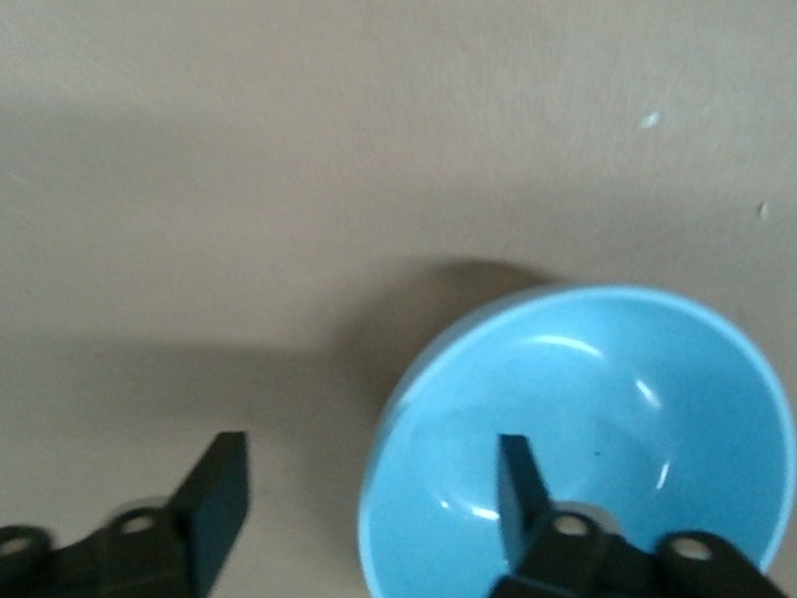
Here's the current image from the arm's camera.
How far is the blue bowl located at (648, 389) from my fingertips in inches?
4.0 inches
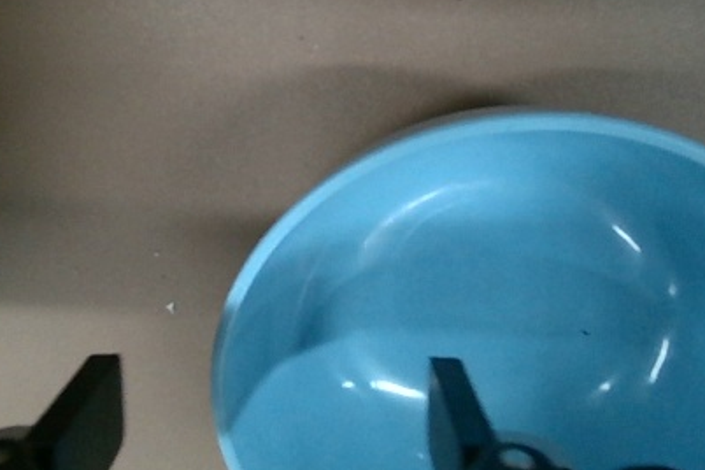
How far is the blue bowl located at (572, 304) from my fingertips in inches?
3.3 inches
